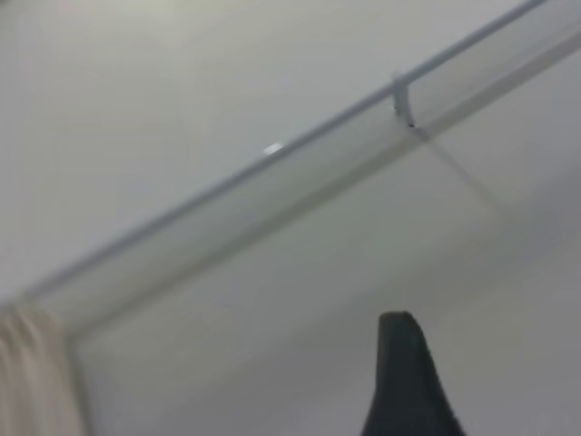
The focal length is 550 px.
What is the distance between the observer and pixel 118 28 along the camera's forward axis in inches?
20.09

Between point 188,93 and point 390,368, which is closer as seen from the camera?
point 390,368

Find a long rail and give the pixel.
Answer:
[273,159]

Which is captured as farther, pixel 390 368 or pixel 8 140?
pixel 8 140

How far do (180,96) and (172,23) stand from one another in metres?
0.088

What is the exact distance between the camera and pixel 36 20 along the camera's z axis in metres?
0.535

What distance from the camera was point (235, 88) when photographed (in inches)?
17.65

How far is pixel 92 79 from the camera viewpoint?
48.8 centimetres

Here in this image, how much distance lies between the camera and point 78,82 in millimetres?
489

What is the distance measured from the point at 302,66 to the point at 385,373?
1.244ft

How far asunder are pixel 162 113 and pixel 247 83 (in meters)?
0.073

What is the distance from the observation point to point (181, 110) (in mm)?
450

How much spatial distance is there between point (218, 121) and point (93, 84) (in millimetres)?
130

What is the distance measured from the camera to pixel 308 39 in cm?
45.4

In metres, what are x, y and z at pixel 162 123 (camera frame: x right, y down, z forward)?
(-0.108, -0.081, 0.448)

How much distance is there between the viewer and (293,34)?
0.461 metres
